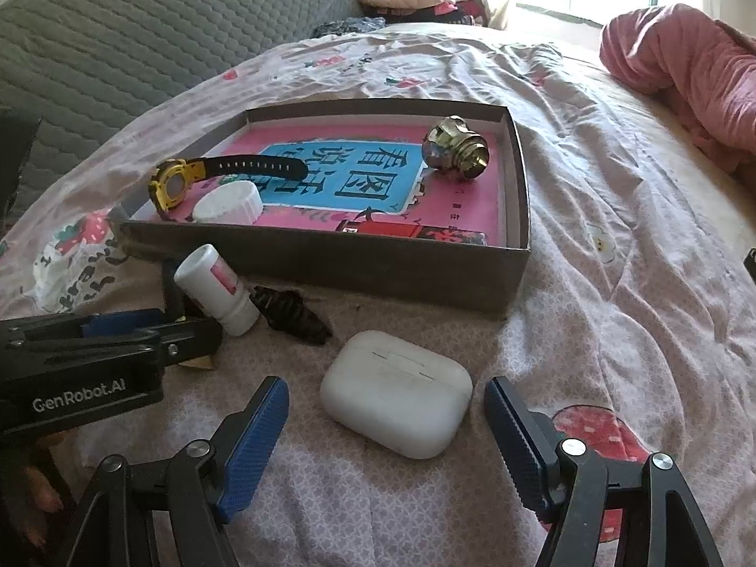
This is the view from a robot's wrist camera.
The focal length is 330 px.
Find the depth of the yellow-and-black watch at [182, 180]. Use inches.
Roughly 9 in.
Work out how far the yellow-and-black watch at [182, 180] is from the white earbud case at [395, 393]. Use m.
Roughly 0.25 m.
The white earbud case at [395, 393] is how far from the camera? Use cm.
Roughly 12 cm.
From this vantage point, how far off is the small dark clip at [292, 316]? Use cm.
Roughly 15 cm.
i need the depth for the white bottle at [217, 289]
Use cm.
Roughly 14 cm.
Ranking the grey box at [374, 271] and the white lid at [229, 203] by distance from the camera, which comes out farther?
The white lid.
